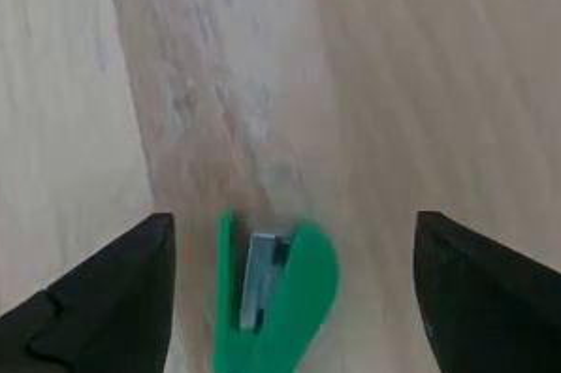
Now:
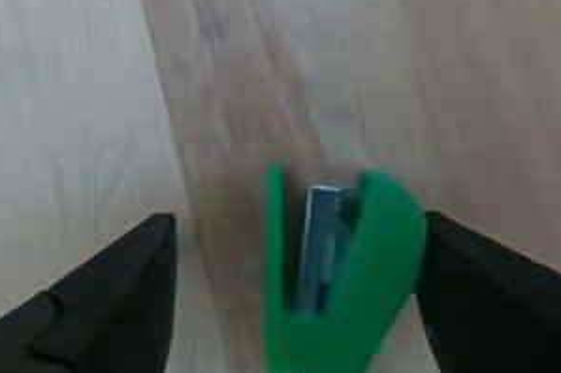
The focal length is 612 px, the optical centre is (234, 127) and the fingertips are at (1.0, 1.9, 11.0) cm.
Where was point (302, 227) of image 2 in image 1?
[245, 264]
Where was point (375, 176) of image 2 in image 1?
[303, 226]
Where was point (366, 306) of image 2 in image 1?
[293, 326]
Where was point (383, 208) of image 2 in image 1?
[306, 252]
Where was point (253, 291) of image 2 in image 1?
[209, 312]
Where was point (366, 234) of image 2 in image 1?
[293, 272]
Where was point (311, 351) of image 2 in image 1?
[250, 361]
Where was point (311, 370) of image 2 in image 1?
out of view
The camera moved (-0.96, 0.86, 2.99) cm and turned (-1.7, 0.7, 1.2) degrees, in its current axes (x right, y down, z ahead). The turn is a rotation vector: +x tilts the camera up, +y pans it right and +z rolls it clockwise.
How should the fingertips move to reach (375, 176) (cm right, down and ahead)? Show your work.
In image 1: (303, 226)
Lens distortion: small
Corrected for the turn = (303, 226) rotated by (1.7, -0.7, -1.2) degrees = (297, 206)
Parallax in x = 297 − 375 = -78 px
Pixels from centre = 297 − 234 = 63 px
Depth = (focal length × move right − pixels from centre × move ahead) / parallax = (612 × (-0.96) − 63 × 2.99) / (-78) = (-587.52 − 188.37) / (-78) = -775.89 / (-78) = 9.9 cm
Right of the camera = (x − centre x) × depth / focal length = (375 − 234) × 9.9 / 612 = 2.3 cm
Down from the camera = (y − centre y) × depth / focal length = (176 − 127) × 9.9 / 612 = 0.8 cm
Offset = (right, down, depth) − fingertips = (2.3, 0.8, 9.9) − (1.0, 1.9, 11.0) = (1.3, -1.1, -1.1) cm
Between the fingers? maybe
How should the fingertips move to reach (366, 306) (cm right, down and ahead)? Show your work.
In image 1: (293, 326)
Lens distortion: small
Corrected for the turn = (293, 326) rotated by (1.7, -0.7, -1.2) degrees = (289, 305)
Parallax in x = 289 − 366 = -77 px
Pixels from centre = 289 − 234 = 55 px
Depth = (focal length × move right − pixels from centre × move ahead) / parallax = (612 × (-0.96) − 55 × 2.99) / (-77) = (-587.52 − 164.45) / (-77) = -751.97 / (-77) = 9.8 cm
Right of the camera = (x − centre x) × depth / focal length = (366 − 234) × 9.8 / 612 = 2.1 cm
Down from the camera = (y − centre y) × depth / focal length = (306 − 127) × 9.8 / 612 = 2.9 cm
Offset = (right, down, depth) − fingertips = (2.1, 2.9, 9.8) − (1.0, 1.9, 11.0) = (1.1, 1.0, -1.2) cm
Between the fingers? yes
